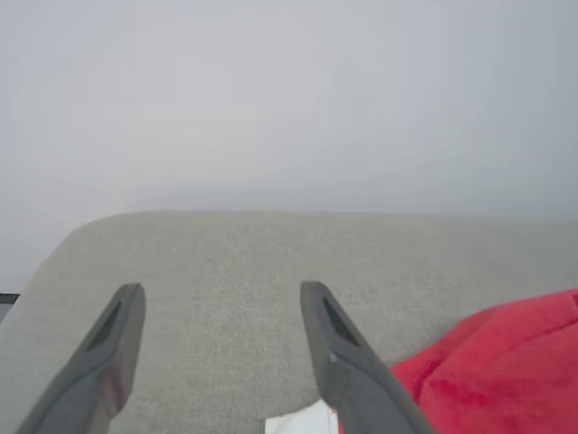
Is the distance from the camera to the spot at (369,322) smaller than the distance from the camera to the spot at (395,162)? (Y/N)
Y.
What's the distance from my viewpoint to the spot at (42,132)?
55.2 cm.
How much is the distance from the spot at (42,132) to the spot at (65,92)?
8.3 cm.
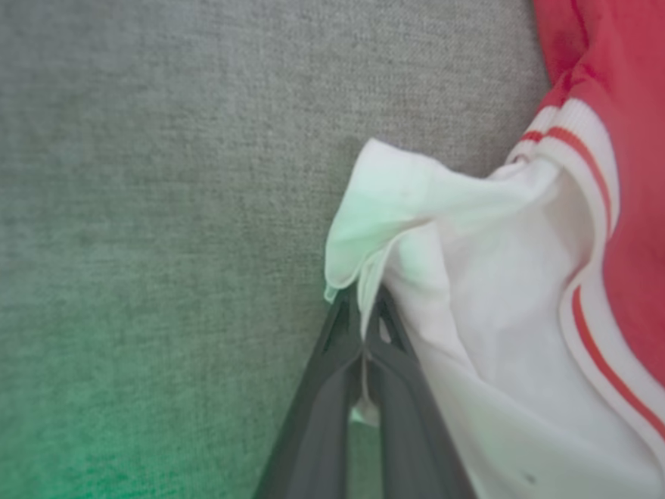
What's the distance from my viewpoint to the spot at (117,388)?
8.5 cm.
How much is the distance from the spot at (123,224) to the spot at (23,388)?
4.0 cm.
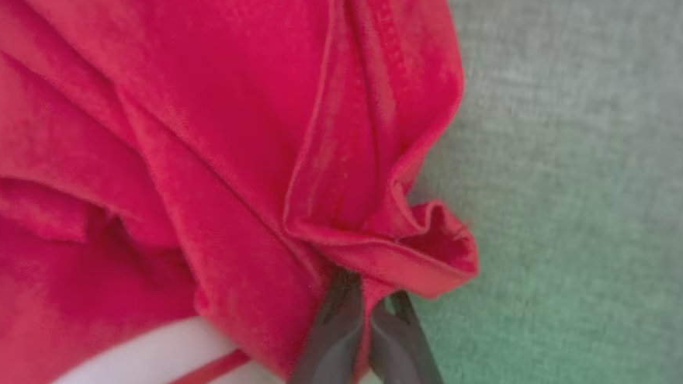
What's the distance from my viewpoint to the spot at (655,227)?
7.7 cm.
How much is the distance from the spot at (678,254) to the spot at (659,290)?
0.9 cm.
